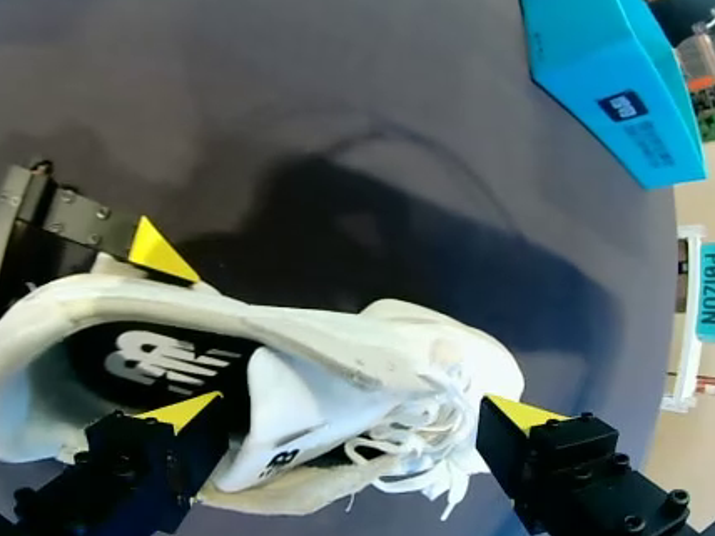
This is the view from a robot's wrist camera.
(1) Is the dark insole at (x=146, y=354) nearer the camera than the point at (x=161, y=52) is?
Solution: Yes.
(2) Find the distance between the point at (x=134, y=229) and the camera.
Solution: 12.9 centimetres.
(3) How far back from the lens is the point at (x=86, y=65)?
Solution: 14.5 centimetres.
